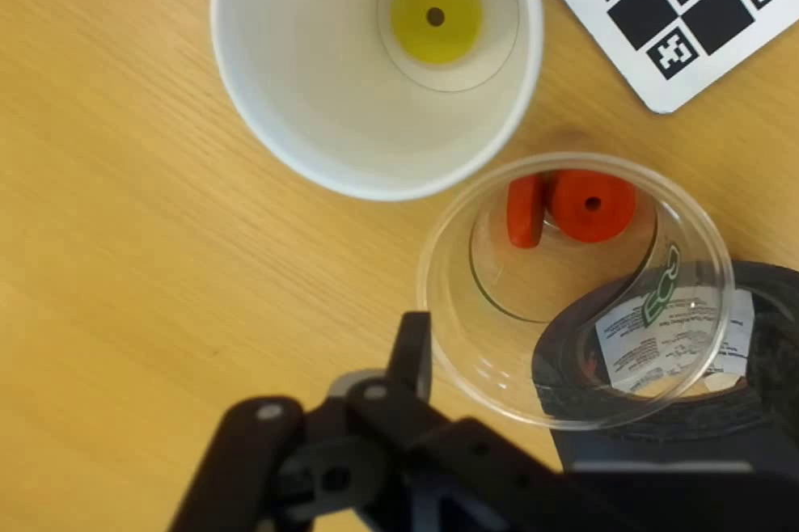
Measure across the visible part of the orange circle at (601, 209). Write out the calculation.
Physical span ~ 3.8 cm
Edge pixels: (549, 197), (633, 217)
Span in pixels = sqrt((633 - 549)**2 + (217 - 197)**2) = 86 px
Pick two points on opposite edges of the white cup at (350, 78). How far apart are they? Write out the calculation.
Physical span ~ 8.7 cm
Edge pixels: (222, 78), (536, 78)
Span in pixels = 536 - 222 = 314 px
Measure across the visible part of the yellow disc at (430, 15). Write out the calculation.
Physical span ~ 3.8 cm
Edge pixels: (391, 15), (481, 15)
Span in pixels = 481 - 391 = 90 px
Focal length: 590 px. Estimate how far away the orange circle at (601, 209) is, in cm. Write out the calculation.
Distance from the camera = focal length * physical span / span in pixels = 590 * 3.8 / 86 = 26.1 cm
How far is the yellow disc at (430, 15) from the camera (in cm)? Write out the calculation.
Distance from the camera = focal length * physical span / span in pixels = 590 * 3.8 / 90 = 24.9 cm
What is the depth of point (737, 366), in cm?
27.1
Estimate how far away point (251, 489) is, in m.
0.088
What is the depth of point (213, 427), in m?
0.385
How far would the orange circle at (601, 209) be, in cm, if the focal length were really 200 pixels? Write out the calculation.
Distance from the camera = focal length * physical span / span in pixels = 200 * 3.8 / 86 = 8.8 cm
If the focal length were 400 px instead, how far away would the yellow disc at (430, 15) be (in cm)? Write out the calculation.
Distance from the camera = focal length * physical span / span in pixels = 400 * 3.8 / 90 = 16.9 cm
